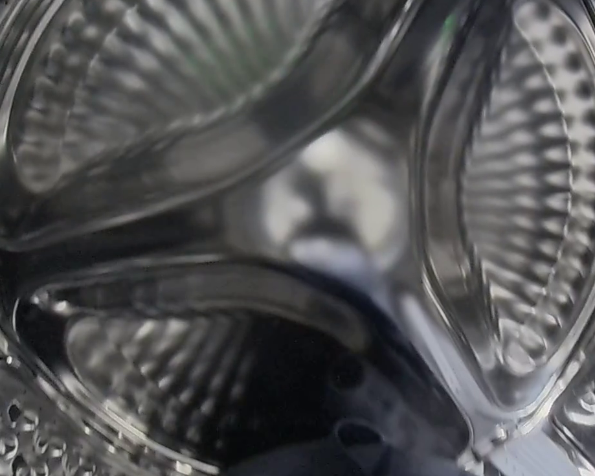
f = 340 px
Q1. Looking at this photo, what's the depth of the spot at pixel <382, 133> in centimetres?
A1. Approx. 17.7 cm

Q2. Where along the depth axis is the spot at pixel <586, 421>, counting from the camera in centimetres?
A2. Approx. 18.5 cm

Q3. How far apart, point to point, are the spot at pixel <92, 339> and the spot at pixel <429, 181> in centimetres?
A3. Approx. 25.1 cm

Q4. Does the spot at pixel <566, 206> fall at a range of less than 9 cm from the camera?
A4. Nope

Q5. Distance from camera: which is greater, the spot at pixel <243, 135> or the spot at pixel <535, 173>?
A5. The spot at pixel <535, 173>

